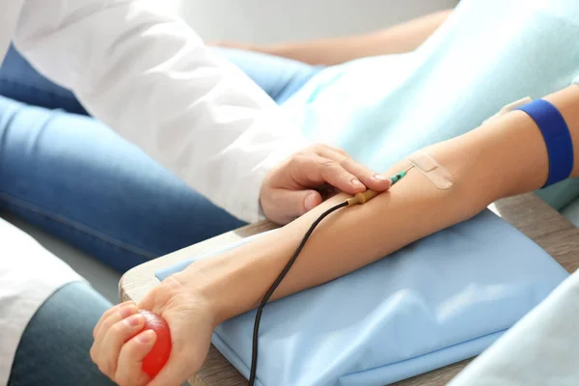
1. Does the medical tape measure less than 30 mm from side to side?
yes
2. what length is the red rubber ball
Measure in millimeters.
57 mm
